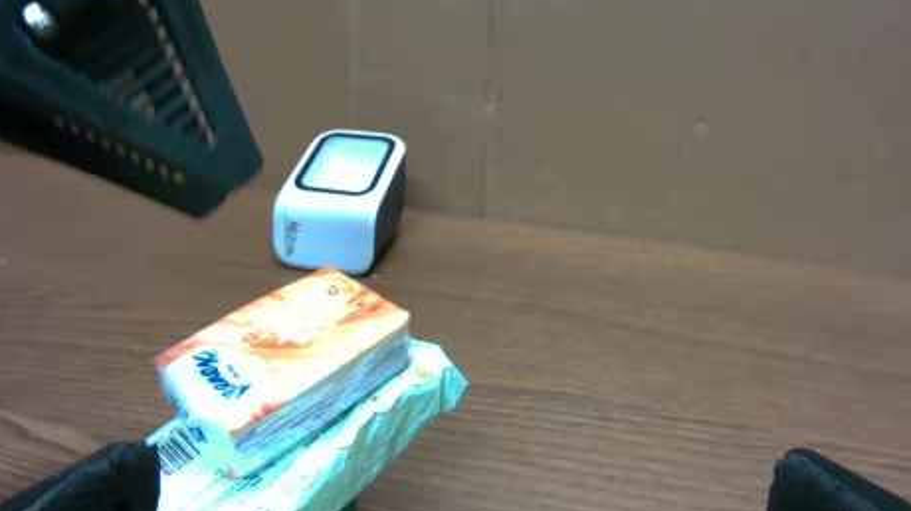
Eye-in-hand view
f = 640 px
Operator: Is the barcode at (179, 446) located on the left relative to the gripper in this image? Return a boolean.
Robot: True
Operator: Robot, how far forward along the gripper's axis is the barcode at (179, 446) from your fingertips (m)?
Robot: Around 0.080 meters to go.
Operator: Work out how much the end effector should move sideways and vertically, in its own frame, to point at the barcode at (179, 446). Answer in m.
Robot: Move 0.089 meters to the left and 0.067 meters down.
